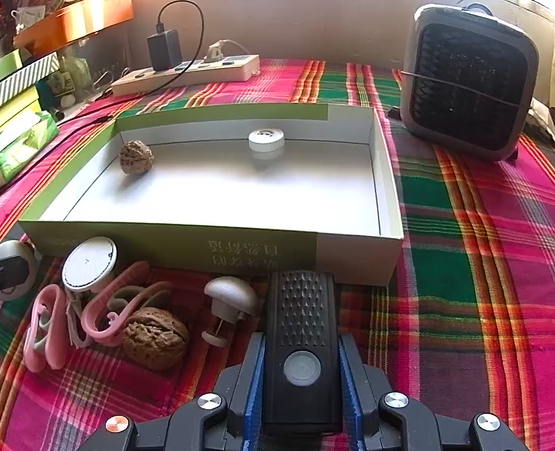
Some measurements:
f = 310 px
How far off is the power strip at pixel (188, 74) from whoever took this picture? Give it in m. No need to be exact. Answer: 0.42 meters
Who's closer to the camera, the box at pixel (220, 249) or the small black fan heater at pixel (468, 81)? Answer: The box
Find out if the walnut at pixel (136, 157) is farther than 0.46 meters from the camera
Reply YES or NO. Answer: NO
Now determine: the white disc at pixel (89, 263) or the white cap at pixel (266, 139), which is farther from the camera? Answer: The white cap
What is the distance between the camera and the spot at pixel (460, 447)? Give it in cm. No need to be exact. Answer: 5 centimeters
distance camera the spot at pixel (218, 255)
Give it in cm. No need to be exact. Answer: 15 centimeters
